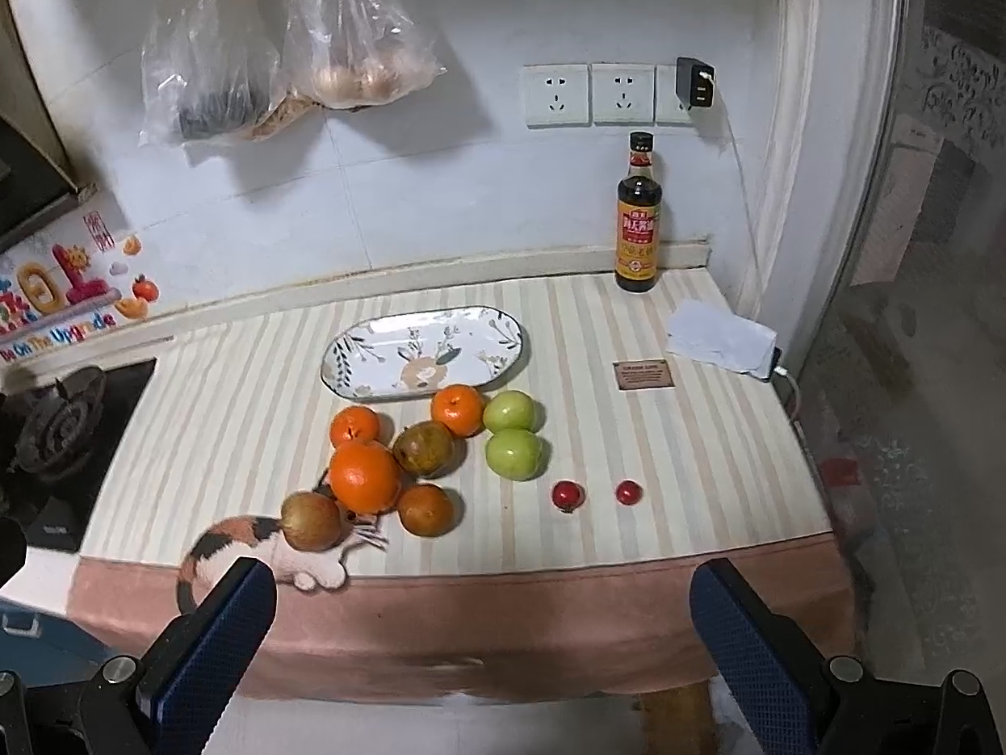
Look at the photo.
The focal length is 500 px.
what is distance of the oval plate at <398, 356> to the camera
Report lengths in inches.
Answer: Approximately 28.0 in.
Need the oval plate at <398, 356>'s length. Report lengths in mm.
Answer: Probably 289 mm.
